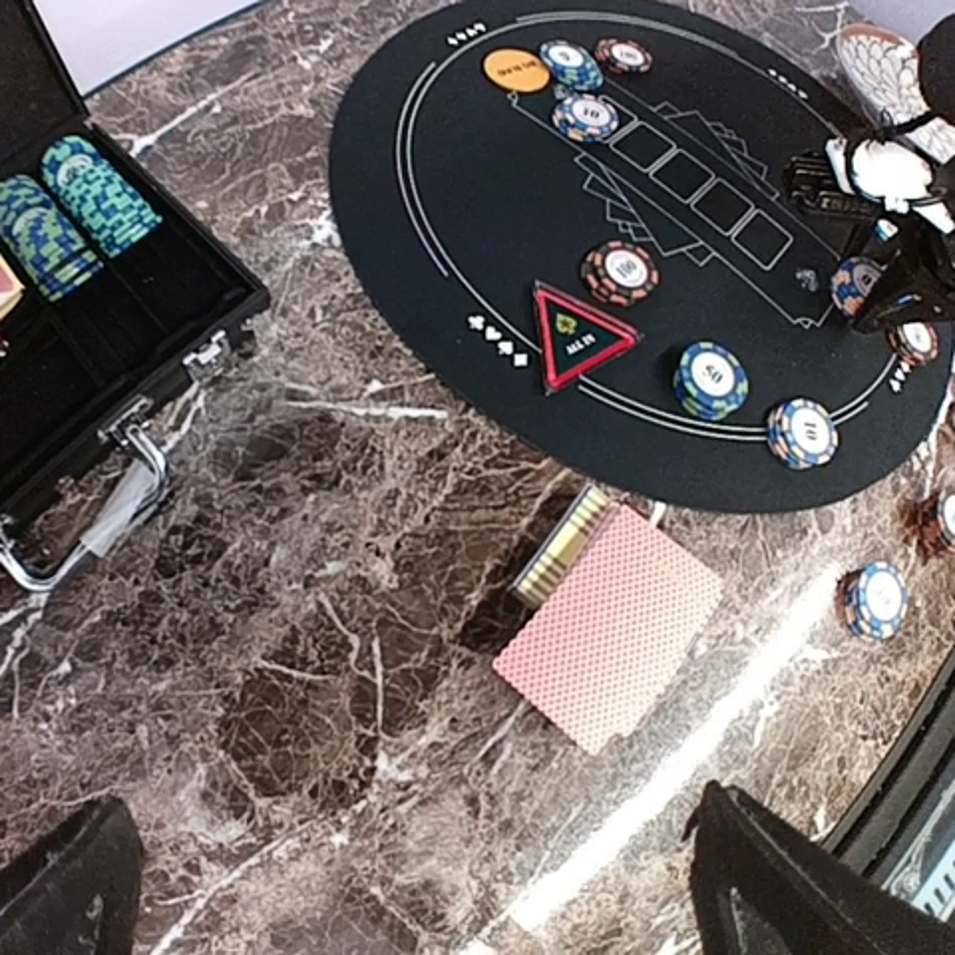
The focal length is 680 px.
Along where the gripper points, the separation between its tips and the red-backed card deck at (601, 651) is 6.7 inches.
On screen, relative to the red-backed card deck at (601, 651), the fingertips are lower.
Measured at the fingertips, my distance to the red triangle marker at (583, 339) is 12.7 inches.
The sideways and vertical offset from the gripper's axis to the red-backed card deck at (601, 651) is 3.4 inches to the right and 3.9 inches down.
